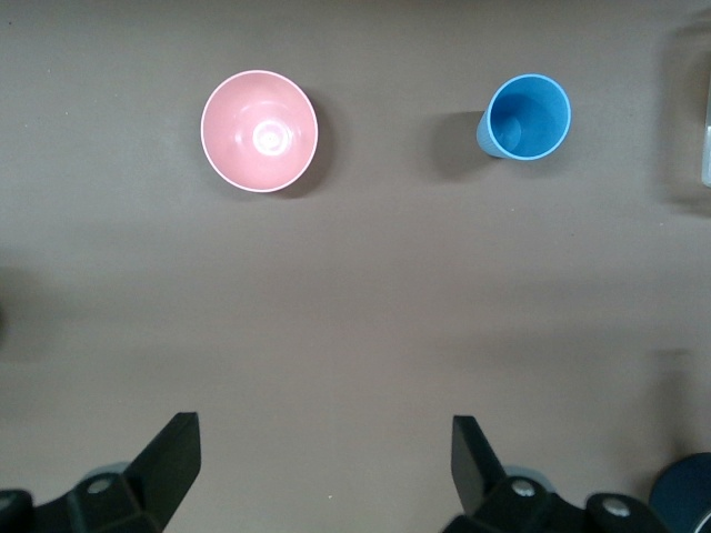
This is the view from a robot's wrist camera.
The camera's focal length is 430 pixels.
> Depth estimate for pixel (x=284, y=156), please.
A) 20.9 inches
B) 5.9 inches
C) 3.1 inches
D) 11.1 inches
A
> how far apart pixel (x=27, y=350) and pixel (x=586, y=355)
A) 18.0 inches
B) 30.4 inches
B
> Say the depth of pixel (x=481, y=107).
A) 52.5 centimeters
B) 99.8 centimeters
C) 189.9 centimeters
A
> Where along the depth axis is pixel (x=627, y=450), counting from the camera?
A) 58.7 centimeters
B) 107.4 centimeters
A
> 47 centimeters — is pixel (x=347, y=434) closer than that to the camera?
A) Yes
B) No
B
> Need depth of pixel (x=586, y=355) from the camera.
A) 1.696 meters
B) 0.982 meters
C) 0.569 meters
C
